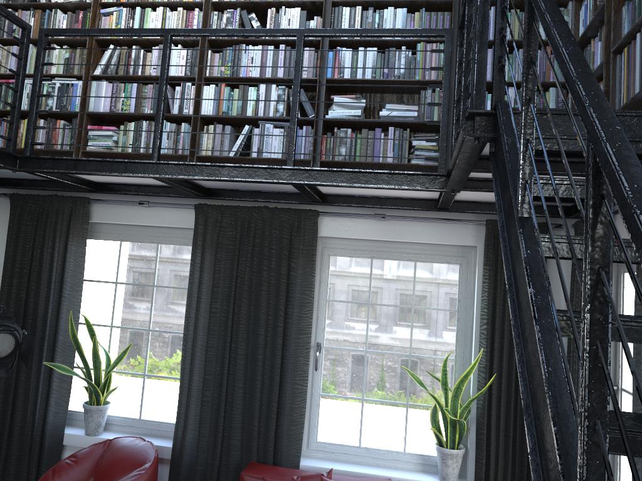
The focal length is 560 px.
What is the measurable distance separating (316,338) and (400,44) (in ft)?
7.22

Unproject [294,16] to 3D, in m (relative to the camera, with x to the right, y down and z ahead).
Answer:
(-0.19, -1.45, 4.00)

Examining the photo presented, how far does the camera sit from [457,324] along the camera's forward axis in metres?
3.95

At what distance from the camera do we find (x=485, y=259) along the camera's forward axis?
148 inches

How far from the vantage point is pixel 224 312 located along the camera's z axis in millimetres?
4028

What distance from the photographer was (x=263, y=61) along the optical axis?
400 cm

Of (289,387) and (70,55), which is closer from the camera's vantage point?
(289,387)

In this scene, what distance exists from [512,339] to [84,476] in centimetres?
297

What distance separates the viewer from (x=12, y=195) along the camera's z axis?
4.38 meters

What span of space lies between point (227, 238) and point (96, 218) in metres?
1.12

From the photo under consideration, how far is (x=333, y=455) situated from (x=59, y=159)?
2.74m

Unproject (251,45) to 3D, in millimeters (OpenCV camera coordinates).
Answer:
(-506, -1252, 4021)

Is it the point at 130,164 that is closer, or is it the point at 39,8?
the point at 130,164

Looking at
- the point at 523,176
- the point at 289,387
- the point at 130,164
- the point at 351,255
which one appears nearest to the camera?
the point at 523,176

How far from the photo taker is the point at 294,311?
3894 millimetres

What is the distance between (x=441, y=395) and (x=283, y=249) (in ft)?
5.01

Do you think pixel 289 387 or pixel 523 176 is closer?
pixel 523 176

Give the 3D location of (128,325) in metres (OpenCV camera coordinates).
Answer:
(-1.51, 0.85, 4.36)

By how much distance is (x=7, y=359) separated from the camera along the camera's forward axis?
3.54 m

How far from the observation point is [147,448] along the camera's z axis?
3.69 meters

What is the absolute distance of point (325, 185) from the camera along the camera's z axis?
3131 millimetres

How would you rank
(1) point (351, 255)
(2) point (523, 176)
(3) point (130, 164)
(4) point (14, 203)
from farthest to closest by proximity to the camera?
(4) point (14, 203)
(1) point (351, 255)
(3) point (130, 164)
(2) point (523, 176)

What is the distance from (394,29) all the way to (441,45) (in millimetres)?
752
